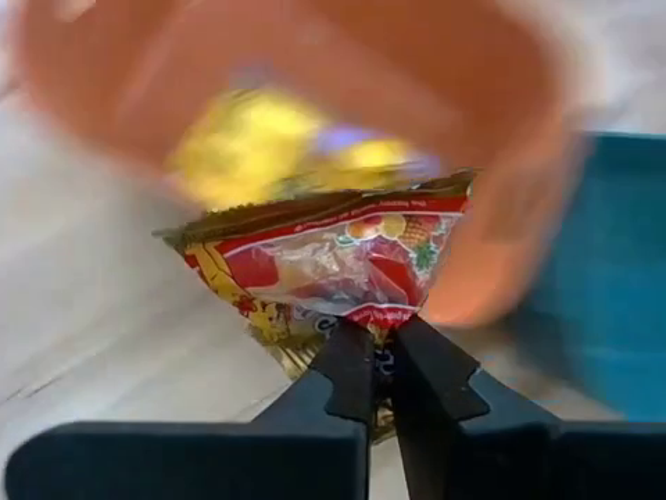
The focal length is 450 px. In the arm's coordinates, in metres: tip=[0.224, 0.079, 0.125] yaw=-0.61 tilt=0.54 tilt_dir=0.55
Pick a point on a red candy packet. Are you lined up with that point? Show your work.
Red candy packet: at (354, 257)
Spot straight below the gripper: (304, 325)
Gap right in the image ≈ -0.012 m (measured in the arm's xy plane; from this camera angle, the point appears right of the landing spot)
Gap up in the image ≈ 0.016 m
Image right, in the arm's axes = (cos(yaw), sin(yaw)) = (cos(-0.61), sin(-0.61)) = (0.820, -0.573)
Image up, in the arm's axes = (-sin(yaw), cos(yaw)) = (0.573, 0.820)
Move = gap right × image right + gap up × image up = -0.012 × (0.820, -0.573) + 0.016 × (0.573, 0.820) = (-0.001, 0.020) m
Target = tip + move = (0.224, 0.079) + (-0.001, 0.020) = (0.223, 0.099) m
Length of the move = √((-0.001)² + 0.020²) = 0.02002 m
Lined up (within 0.02 m)? 0.02002 ≥ 0.02, so no
